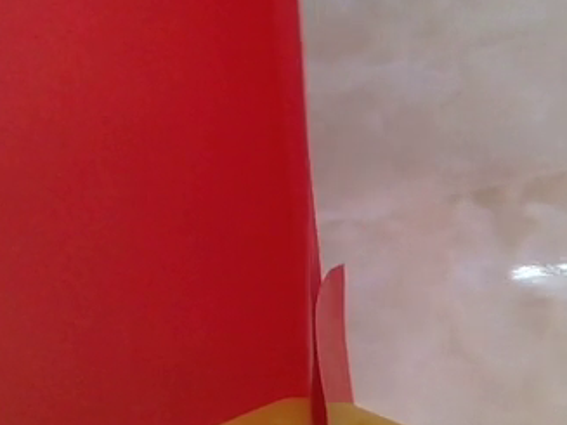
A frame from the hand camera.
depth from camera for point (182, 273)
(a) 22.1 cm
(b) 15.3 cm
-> (a) 22.1 cm
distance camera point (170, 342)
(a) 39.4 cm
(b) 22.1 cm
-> (b) 22.1 cm
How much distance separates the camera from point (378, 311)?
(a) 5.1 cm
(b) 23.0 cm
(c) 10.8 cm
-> (b) 23.0 cm
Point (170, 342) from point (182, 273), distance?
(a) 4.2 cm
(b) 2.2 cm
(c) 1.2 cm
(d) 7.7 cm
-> (b) 2.2 cm
